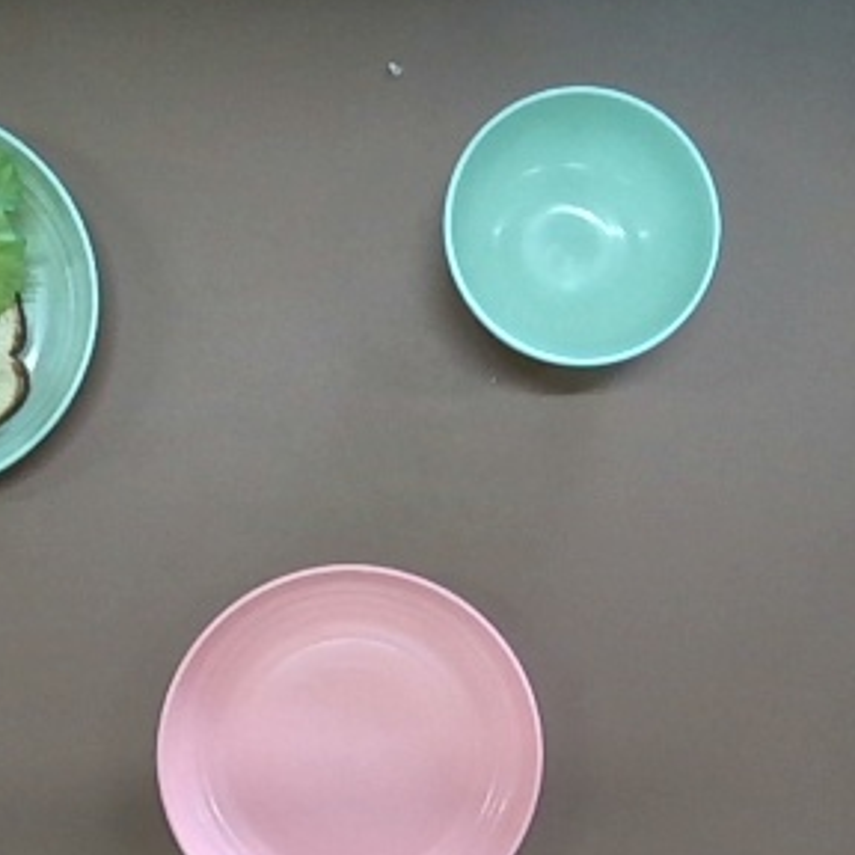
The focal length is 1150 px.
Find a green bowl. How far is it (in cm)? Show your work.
Position in the image: (583, 203)
Endpoints: (583, 87), (583, 366)
Size in the image = 366 - 87 = 279 px
Real size ~ 13.8 cm
Depth = focal length * real size / size in the image = 1150 * 13.8 / 279 = 56.9 cm
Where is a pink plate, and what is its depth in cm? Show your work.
Position in the image: (351, 722)
Endpoints: (158, 757), (541, 757)
Size in the image = 541 - 158 = 383 px
Real size ~ 19.9 cm
Depth = focal length * real size / size in the image = 1150 * 19.9 / 383 = 59.8 cm
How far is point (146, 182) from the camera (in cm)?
60.5
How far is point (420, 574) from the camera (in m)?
0.62
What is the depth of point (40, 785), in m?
0.62
